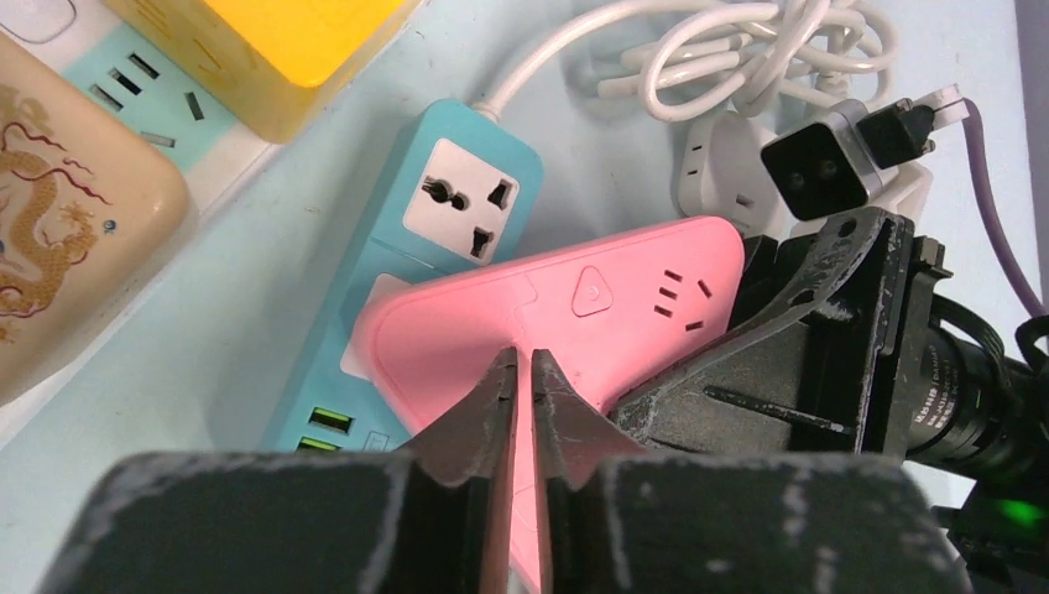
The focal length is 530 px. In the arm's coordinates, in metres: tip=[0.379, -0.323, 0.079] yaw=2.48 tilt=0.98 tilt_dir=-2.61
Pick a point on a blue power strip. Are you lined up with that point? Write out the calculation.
Blue power strip: pixel (333, 415)
Going straight down, the gripper lands at: (439, 348)
Offset right in the image ≈ -0.044 m
Offset up in the image ≈ -0.017 m
Image right, in the arm's axes = (cos(yaw), sin(yaw)) = (cos(2.48), sin(2.48)) = (-0.789, 0.614)
Image up, in the arm's axes = (-sin(yaw), cos(yaw)) = (-0.614, -0.789)
Move = offset right × image right + offset up × image up = -0.044 × (-0.789, 0.614) + (-0.017) × (-0.614, -0.789) = (0.045, -0.014) m
Goal = tip + move = (0.379, -0.323) + (0.045, -0.014) = (0.424, -0.337) m
Length of the move = √(0.045² + (-0.014)²) = 0.047 m
Lined up (within 0.02 m)? 0.047 ≥ 0.02, so no
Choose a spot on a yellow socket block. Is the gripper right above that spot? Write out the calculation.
Yellow socket block: pixel (271, 52)
Going straight down, the gripper lands at: (439, 348)
Offset right in the image ≈ -0.065 m
Offset up in the image ≈ 0.065 m
Image right, in the arm's axes = (cos(yaw), sin(yaw)) = (cos(2.48), sin(2.48)) = (-0.789, 0.614)
Image up, in the arm's axes = (-sin(yaw), cos(yaw)) = (-0.614, -0.789)
Move = offset right × image right + offset up × image up = -0.065 × (-0.789, 0.614) + 0.065 × (-0.614, -0.789) = (0.011, -0.091) m
Goal = tip + move = (0.379, -0.323) + (0.011, -0.091) = (0.390, -0.414) m
Length of the move = √(0.011² + (-0.091)²) = 0.092 m
Lined up (within 0.02 m)? 0.092 ≥ 0.02, so no
